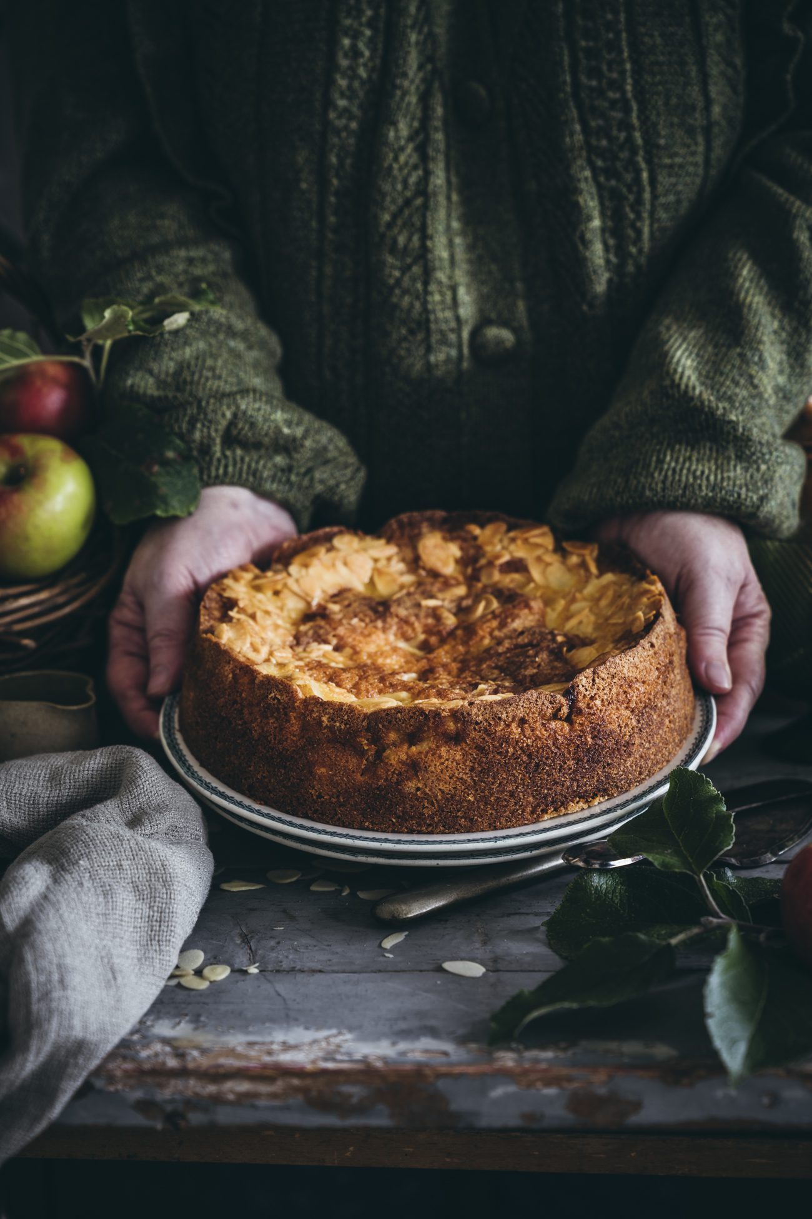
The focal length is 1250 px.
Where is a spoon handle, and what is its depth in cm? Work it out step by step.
Location: (465, 887)
Endpoints: (375, 914), (563, 861)
Span in pixels = √((563 − 375)² + (914 − 861)²) = 195 px
Actual span ≈ 9.5 cm
Depth = focal length × actual span ÷ span in pixels = 1250 × 9.5 ÷ 195 = 60.9 cm
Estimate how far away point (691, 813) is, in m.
0.57
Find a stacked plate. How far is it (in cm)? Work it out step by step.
Location: (429, 842)
Endpoints: (205, 804), (696, 764)
Span in pixels = √((696 − 205)² + (804 − 764)²) = 493 px
Actual span ≈ 24.3 cm
Depth = focal length × actual span ÷ span in pixels = 1250 × 24.3 ÷ 493 = 61.6 cm
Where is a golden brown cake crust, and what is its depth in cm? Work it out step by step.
Location: (458, 718)
Endpoints: (180, 711), (688, 678)
Span in pixels = √((688 − 180)² + (711 − 678)²) = 509 px
Actual span ≈ 25.7 cm
Depth = focal length × actual span ÷ span in pixels = 1250 × 25.7 ÷ 509 = 63.1 cm
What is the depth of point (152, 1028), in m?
0.55
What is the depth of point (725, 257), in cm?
84.6
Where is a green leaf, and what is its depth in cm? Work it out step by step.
Location: (591, 981)
Endpoints: (491, 1023), (671, 948)
Span in pixels = √((671 − 491)² + (1023 − 948)²) = 195 px
Actual span ≈ 8.1 cm
Depth = focal length × actual span ÷ span in pixels = 1250 × 8.1 ÷ 195 = 51.9 cm
